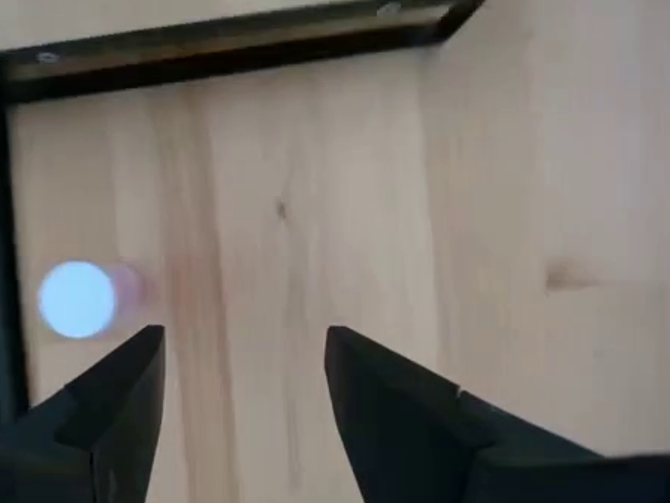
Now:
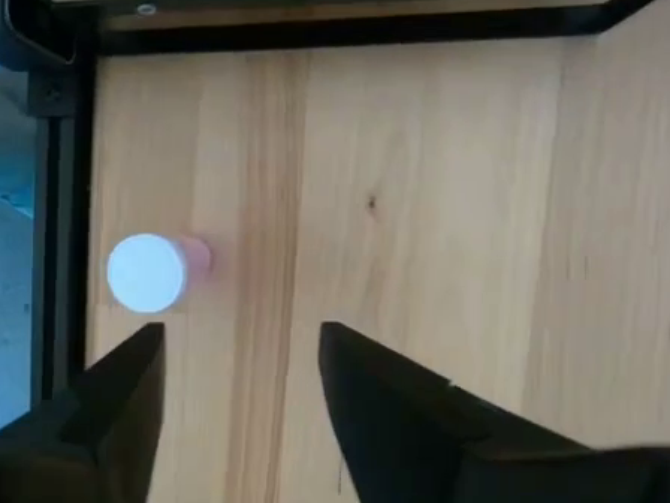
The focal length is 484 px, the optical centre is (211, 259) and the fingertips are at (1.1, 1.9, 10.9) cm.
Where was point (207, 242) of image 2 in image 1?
[135, 268]
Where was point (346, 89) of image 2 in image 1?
[243, 111]
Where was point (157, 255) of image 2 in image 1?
[88, 279]
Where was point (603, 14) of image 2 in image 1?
[439, 29]
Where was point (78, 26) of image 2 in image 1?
out of view
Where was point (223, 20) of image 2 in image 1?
[122, 60]
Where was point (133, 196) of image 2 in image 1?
[59, 236]
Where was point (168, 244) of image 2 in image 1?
[97, 269]
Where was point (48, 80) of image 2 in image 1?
out of view
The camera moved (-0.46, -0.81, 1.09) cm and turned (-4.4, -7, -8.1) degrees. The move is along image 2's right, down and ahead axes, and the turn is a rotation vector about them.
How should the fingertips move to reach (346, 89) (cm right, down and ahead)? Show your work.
Match in image 1: (243, 111)
Lens distortion: small
Without the rotation = (243, 111) rotated by (4.4, 7, 8.1) degrees = (329, 77)
Shift in x = 329 - 346 = -17 px
Pixels from centre = 329 - 211 = 118 px
Depth = (focal length · move right - pixels from centre · move ahead) / shift = (484 · (-0.46) - 118 · 1.09) / (-17) = (-222.64 - 128.62) / (-17) = -351.26 / (-17) = 20.7 cm
Right of the camera = (x - centre x) · depth / focal length = (346 - 211) · 20.7 / 484 = 5.8 cm
Down from the camera = (y - centre y) · depth / focal length = (89 - 259) · 20.7 / 484 = -7.3 cm
Offset = (right, down, depth) - fingertips = (5.8, -7.3, 20.7) - (1.1, 1.9, 10.9) = (4.7, -9.2, 9.8) cm
If I closed now, would that point be between the fingertips? no
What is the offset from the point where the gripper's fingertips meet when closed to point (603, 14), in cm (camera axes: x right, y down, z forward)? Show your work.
Match in image 1: (439, 29)
Lens distortion: small
Without the rotation = (439, 29) rotated by (4.4, 7, 8.1) degrees = (565, 6)
Shift in x = 565 - 603 = -38 px
Pixels from centre = 565 - 211 = 354 px
Depth = (focal length · move right - pixels from centre · move ahead) / shift = (484 · (-0.46) - 354 · 1.09) / (-38) = (-222.64 - 385.86) / (-38) = -608.5 / (-38) = 16.0 cm
Right of the camera ≈ 13.2 cm
Down from the camera ≈ -8.2 cm
Offset = (right, down, depth) - fingertips = (13.2, -8.2, 16.0) - (1.1, 1.9, 10.9) = (12.1, -10.1, 5.1) cm
If I closed now, would that point be between the fingertips? no
